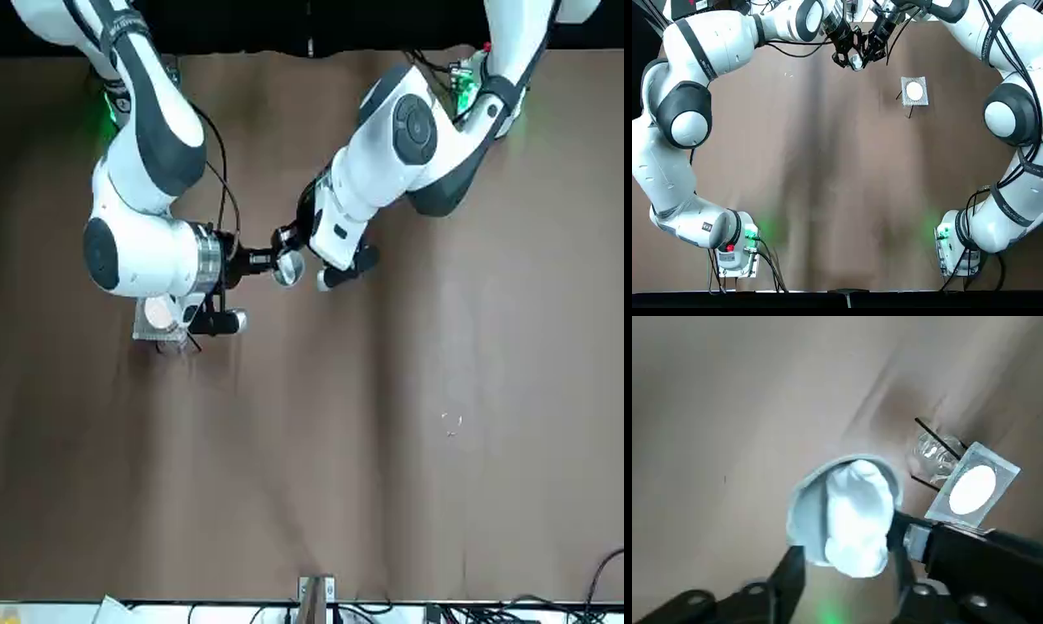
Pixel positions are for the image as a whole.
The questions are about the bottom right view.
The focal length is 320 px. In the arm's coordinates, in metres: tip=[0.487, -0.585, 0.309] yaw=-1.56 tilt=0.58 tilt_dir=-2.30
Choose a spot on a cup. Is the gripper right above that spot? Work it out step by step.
Cup: pixel (803, 495)
Where the gripper would land: (827, 521)
Gap right in the picture ≈ -0.008 m
Gap up in the picture ≈ 0.010 m
Picture right, in the arm's axes = (cos(yaw), sin(yaw)) = (cos(-1.56), sin(-1.56)) = (0.011, -1.000)
Picture up, in the arm's axes = (-sin(yaw), cos(yaw)) = (1.000, 0.011)
Move = gap right × picture right + gap up × picture up = -0.008 × (0.011, -1.000) + 0.010 × (1.000, 0.011) = (0.010, 0.008) m
Target = tip + move = (0.487, -0.585) + (0.010, 0.008) = (0.497, -0.577) m
Length of the move = √(0.010² + 0.008²) = 0.013 m
Lined up (within 0.02 m)? 0.013 < 0.02, so yes
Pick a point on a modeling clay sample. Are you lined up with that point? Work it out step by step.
Modeling clay sample: pixel (858, 517)
Where the gripper would land: (827, 521)
Gap right in the picture ≈ 0.015 m
Gap up in the picture ≈ 0.006 m
Picture right, in the arm's axes = (cos(yaw), sin(yaw)) = (cos(-1.56), sin(-1.56)) = (0.011, -1.000)
Picture up, in the arm's axes = (-sin(yaw), cos(yaw)) = (1.000, 0.011)
Move = gap right × picture right + gap up × picture up = 0.015 × (0.011, -1.000) + 0.006 × (1.000, 0.011) = (0.006, -0.015) m
Target = tip + move = (0.487, -0.585) + (0.006, -0.015) = (0.493, -0.600) m
Length of the move = √(0.006² + (-0.015)²) = 0.016 m
Lined up (within 0.02 m)? 0.016 < 0.02, so yes
